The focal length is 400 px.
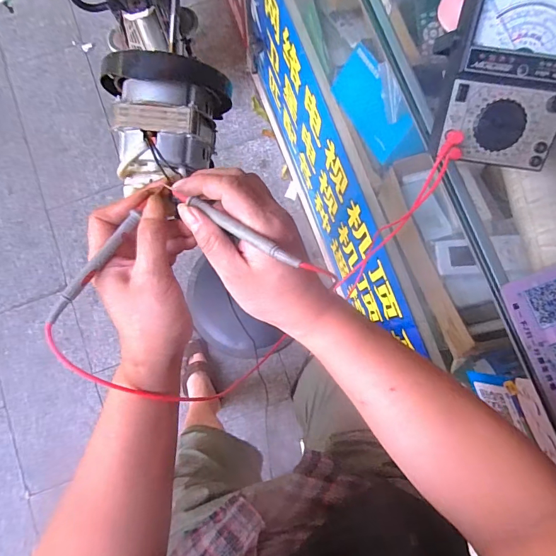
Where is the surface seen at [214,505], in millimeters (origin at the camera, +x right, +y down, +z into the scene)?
(-95, 337, 585)

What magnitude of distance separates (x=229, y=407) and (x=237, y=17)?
1477 mm

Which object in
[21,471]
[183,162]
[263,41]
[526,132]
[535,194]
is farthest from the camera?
[21,471]

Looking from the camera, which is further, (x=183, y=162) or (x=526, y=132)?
(x=526, y=132)

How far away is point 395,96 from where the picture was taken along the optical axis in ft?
1.668

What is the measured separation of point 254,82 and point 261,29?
0.487 meters

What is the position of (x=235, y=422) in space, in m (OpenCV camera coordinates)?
(-0.145, 0.493, 1.347)

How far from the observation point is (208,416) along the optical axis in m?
1.046

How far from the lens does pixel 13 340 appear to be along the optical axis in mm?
1322

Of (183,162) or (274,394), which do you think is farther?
(274,394)

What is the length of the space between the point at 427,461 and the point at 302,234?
1.265m

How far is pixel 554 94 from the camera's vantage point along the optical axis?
1.214 feet

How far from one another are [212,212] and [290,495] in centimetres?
39.4

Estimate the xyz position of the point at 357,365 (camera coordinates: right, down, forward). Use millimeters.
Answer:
(65, 71, 322)

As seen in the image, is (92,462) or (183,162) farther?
(183,162)

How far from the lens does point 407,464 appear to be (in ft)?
1.073

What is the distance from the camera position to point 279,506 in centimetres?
49.8

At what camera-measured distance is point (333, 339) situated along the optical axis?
12.75 inches

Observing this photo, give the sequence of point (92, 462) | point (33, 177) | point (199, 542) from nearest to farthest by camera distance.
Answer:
1. point (92, 462)
2. point (199, 542)
3. point (33, 177)

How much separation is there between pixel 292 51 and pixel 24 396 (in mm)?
1347

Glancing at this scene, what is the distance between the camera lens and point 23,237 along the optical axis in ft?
4.705

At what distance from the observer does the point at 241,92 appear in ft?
5.331

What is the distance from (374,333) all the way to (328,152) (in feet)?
2.063
